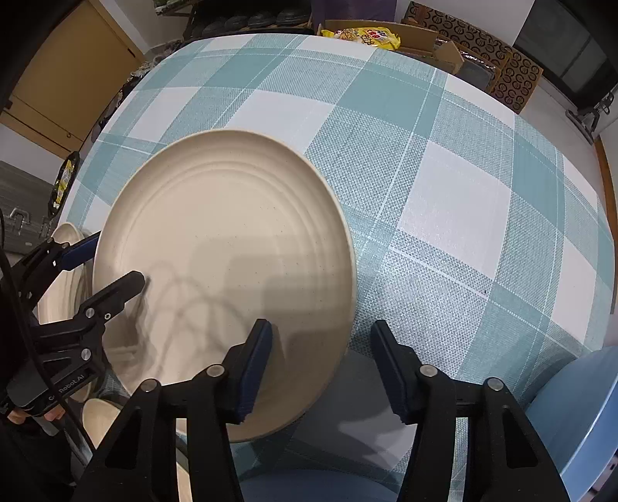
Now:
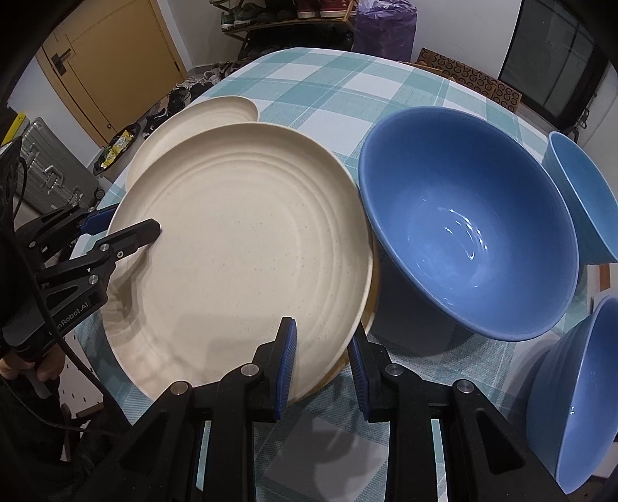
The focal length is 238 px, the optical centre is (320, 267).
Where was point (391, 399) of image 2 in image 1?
on the gripper
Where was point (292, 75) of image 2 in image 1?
[153, 126]
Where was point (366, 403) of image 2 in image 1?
on the gripper
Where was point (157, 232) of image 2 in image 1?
moved
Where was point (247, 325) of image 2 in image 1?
out of view
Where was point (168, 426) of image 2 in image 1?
on the gripper
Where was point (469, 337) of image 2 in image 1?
out of view
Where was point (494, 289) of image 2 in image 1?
out of view
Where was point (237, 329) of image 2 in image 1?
out of view
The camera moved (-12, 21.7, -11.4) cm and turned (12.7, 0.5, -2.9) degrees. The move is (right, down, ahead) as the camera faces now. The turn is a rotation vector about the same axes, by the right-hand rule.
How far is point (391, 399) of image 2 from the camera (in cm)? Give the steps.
Match in image 1: it moves with the camera, so can't triangulate
Depth ≈ 6.7 cm
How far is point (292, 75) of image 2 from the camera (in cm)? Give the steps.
Match in image 1: (153, 126)
Lens distortion: too large to triangulate
Depth ≈ 30.9 cm
